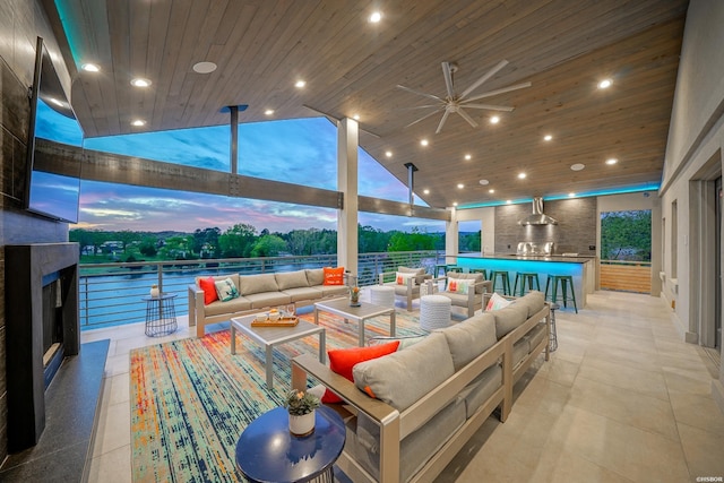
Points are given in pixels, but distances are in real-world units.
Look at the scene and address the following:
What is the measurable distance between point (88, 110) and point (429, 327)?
5380mm

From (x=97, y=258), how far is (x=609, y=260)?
504 inches

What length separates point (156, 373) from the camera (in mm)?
2922

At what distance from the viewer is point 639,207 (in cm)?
750

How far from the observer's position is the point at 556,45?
3.81m

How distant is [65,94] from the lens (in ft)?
7.53

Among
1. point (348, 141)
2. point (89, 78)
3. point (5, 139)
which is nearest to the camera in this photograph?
point (5, 139)

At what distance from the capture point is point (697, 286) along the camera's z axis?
3.65 m

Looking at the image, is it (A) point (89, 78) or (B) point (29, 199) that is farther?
(A) point (89, 78)

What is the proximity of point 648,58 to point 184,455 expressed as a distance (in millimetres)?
6865

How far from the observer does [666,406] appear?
95.2 inches

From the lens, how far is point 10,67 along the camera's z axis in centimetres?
162

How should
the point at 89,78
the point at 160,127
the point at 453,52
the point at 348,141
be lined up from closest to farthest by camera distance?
1. the point at 89,78
2. the point at 453,52
3. the point at 160,127
4. the point at 348,141

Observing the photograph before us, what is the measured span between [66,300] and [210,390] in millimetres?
1678

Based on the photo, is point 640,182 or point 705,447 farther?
point 640,182

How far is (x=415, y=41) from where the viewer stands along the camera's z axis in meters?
3.58

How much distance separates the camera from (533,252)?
9078 millimetres

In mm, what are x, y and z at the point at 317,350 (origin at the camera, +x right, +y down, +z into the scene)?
(-544, 1323, 3561)

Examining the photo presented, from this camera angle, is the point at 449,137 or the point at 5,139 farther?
the point at 449,137

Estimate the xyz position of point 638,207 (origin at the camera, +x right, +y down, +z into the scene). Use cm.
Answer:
(711, -87, 751)

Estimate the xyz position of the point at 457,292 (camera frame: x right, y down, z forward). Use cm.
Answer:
(167, 89, 511)

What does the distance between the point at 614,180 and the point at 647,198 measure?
42.5 inches

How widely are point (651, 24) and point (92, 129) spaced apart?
7.61 meters
